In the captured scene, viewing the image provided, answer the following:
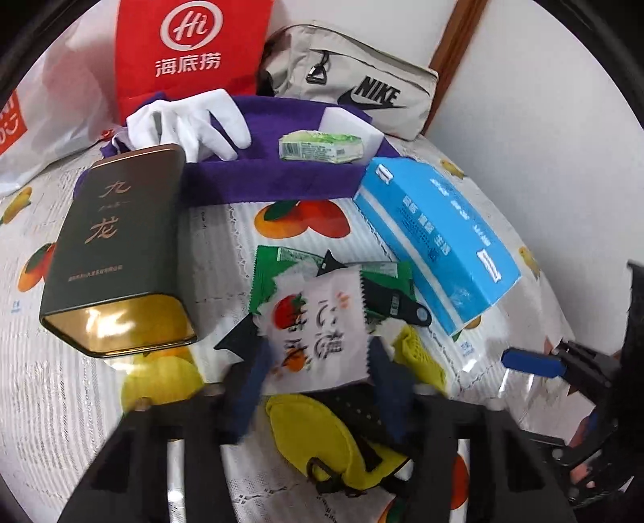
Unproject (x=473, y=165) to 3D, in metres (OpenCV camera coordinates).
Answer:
(0.414, -0.303, 0.511)

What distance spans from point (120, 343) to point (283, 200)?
0.17m

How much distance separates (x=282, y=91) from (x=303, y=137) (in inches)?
8.57

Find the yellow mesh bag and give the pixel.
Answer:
(322, 447)

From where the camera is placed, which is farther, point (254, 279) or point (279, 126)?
point (279, 126)

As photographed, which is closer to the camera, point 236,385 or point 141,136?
point 236,385

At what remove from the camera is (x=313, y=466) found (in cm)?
8.9

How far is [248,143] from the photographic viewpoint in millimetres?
197

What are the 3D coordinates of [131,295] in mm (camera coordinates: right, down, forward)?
(-70, 6, 74)

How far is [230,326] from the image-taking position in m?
0.14

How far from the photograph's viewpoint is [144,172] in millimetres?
108

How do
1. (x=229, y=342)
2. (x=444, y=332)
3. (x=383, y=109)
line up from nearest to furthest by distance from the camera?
(x=229, y=342) < (x=444, y=332) < (x=383, y=109)

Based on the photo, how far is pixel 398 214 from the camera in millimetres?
191

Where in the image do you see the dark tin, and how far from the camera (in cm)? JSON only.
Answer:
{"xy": [116, 250], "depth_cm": 8.0}

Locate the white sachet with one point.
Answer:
(322,322)

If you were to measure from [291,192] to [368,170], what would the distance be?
0.07 m

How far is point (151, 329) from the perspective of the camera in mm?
100

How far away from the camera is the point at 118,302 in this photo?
0.07 metres

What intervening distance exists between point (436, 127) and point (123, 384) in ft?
2.71

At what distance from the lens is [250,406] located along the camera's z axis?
0.08m
